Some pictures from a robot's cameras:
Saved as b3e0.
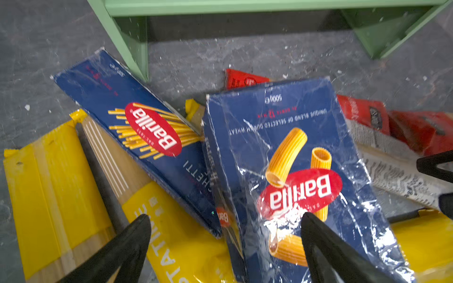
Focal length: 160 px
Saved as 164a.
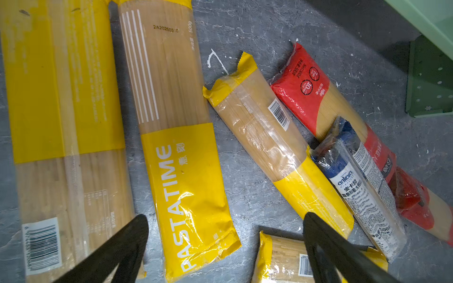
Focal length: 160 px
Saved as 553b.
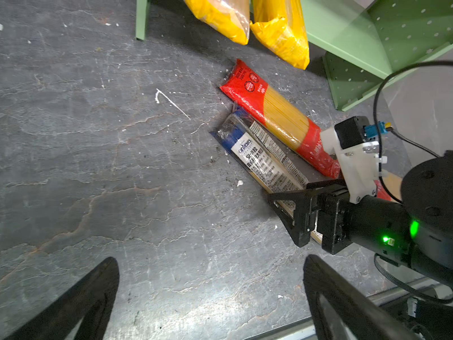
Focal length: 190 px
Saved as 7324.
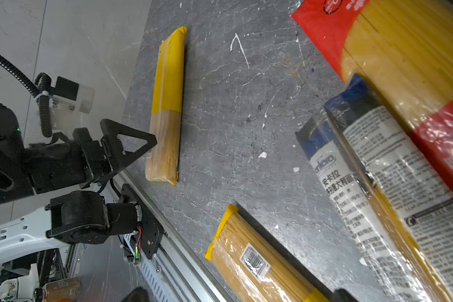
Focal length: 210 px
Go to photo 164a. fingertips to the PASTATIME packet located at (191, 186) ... 8.4 centimetres
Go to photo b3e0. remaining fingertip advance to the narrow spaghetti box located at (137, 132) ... 10.8 centimetres
